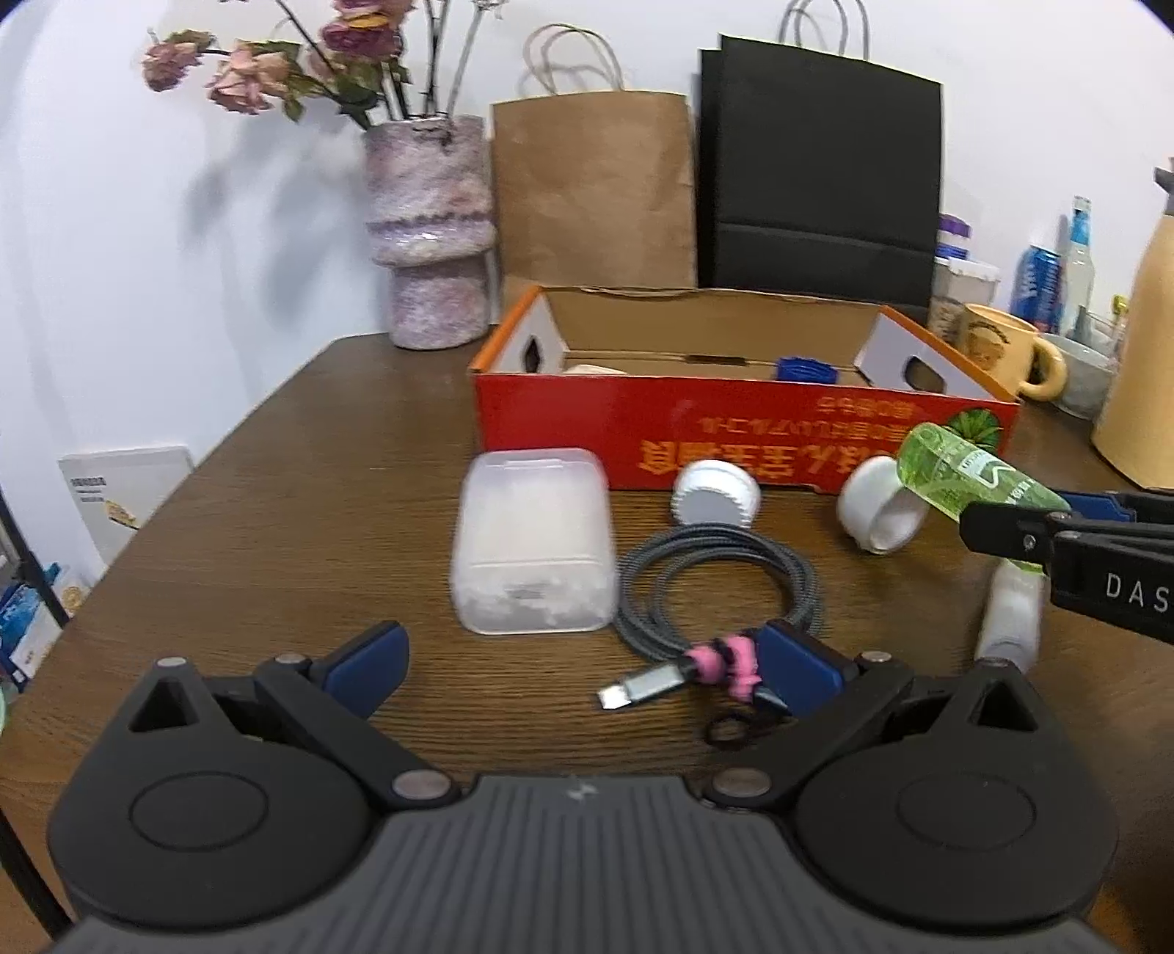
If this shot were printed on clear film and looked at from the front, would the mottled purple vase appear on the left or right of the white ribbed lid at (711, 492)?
Left.
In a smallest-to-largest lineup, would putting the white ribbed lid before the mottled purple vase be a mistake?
No.
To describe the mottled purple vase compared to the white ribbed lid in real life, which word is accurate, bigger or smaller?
Bigger.
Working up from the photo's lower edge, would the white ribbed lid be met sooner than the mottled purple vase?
Yes.
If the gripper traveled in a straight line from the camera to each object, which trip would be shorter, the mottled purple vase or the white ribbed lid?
The white ribbed lid.
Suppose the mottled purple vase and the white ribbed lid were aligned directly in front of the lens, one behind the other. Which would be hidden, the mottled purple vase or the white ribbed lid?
The mottled purple vase.
